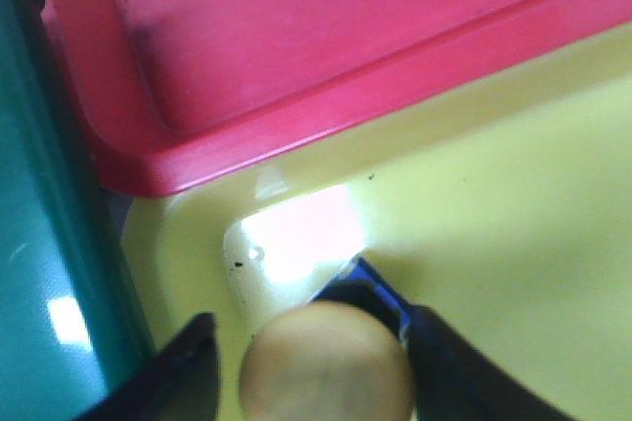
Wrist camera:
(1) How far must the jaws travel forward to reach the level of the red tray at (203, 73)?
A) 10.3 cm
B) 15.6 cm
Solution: A
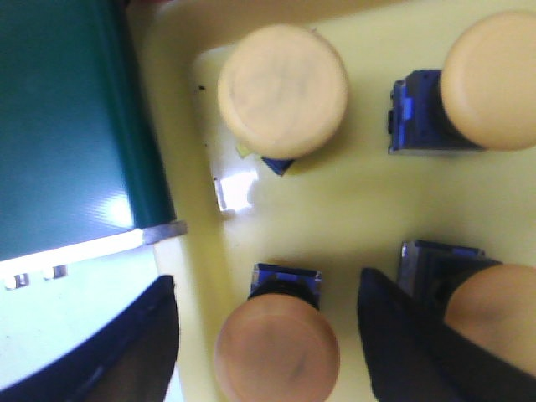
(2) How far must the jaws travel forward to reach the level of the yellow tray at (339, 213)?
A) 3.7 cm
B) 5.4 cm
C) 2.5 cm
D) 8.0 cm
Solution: D
